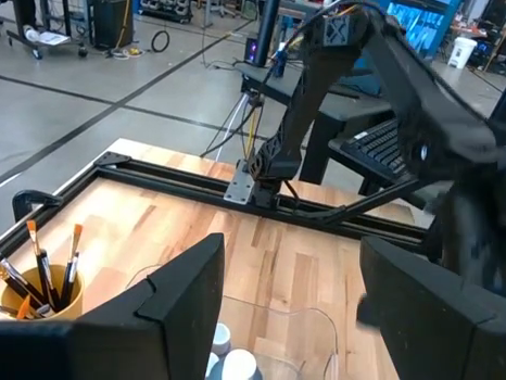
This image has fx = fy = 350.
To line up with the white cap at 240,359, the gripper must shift left.
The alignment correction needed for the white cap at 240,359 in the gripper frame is 3 centimeters left and 19 centimeters down.
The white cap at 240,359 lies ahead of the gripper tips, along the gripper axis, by 13 centimeters.
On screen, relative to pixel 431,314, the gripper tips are higher.
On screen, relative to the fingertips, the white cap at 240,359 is lower.
